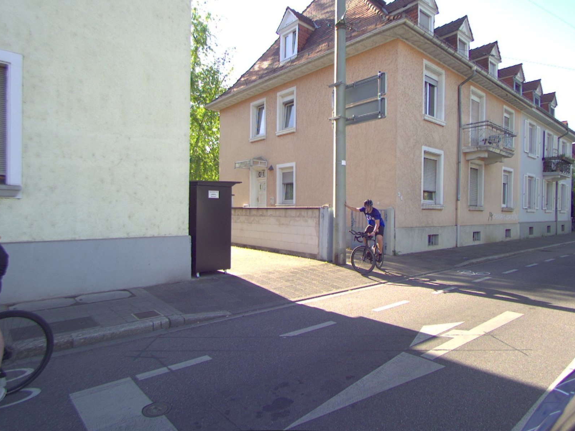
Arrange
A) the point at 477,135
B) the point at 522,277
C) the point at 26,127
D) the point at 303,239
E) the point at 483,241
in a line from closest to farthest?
the point at 26,127, the point at 522,277, the point at 303,239, the point at 477,135, the point at 483,241

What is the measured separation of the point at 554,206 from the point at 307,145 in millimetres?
20502

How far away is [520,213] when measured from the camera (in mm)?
20641

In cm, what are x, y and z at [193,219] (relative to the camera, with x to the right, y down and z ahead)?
(-199, 8, 750)

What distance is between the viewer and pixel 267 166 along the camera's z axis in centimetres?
1748

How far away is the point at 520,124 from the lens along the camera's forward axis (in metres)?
20.3

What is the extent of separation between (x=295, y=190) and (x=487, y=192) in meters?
9.29

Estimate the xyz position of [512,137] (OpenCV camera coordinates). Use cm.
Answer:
(1240, -415, 2000)

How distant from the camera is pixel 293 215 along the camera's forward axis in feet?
36.1

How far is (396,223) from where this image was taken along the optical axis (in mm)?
12221

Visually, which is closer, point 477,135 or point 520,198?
point 477,135

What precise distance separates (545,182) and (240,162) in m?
20.2

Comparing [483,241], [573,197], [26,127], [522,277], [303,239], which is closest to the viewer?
[26,127]

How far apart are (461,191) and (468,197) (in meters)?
1.09

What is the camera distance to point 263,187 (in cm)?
1836

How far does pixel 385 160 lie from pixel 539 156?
642 inches

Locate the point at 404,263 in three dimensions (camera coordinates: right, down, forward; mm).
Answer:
(3366, 1328, 10440)

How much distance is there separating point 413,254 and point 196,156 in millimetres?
20082

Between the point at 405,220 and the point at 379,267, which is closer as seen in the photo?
the point at 379,267

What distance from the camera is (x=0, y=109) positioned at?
526cm

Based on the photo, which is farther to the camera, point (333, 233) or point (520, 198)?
point (520, 198)

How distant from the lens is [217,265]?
25.1ft

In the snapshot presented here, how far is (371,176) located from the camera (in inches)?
512
